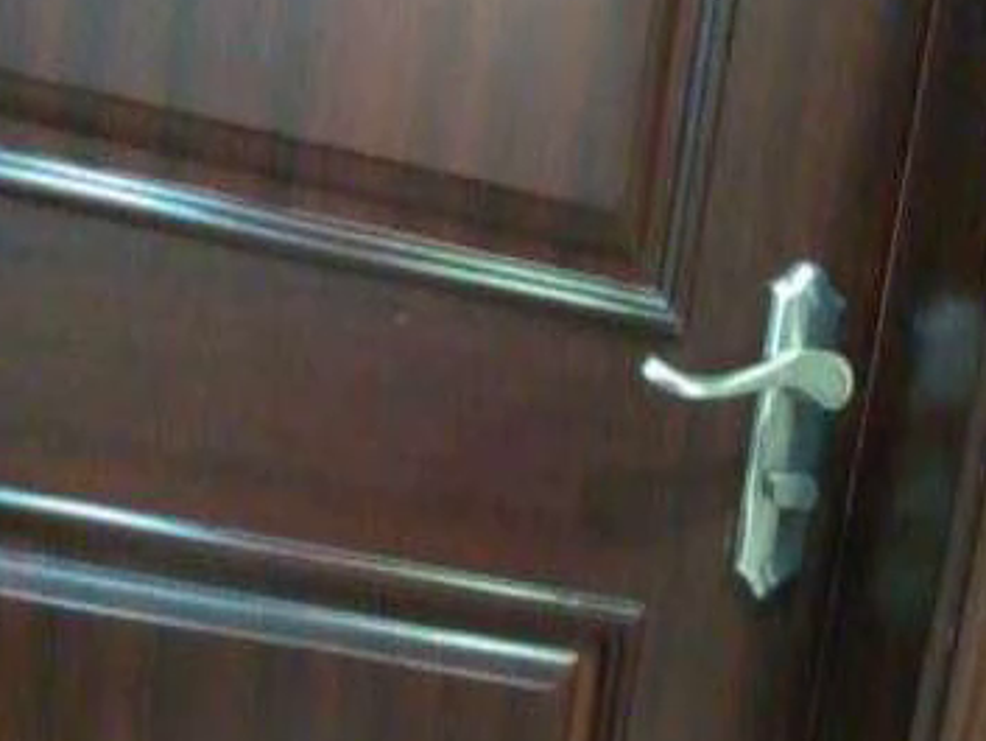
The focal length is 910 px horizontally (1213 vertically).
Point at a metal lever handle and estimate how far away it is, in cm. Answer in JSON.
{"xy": [814, 373], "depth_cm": 50.0}
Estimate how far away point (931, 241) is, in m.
0.50
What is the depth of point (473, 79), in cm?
51.1
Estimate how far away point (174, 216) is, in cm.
50.7
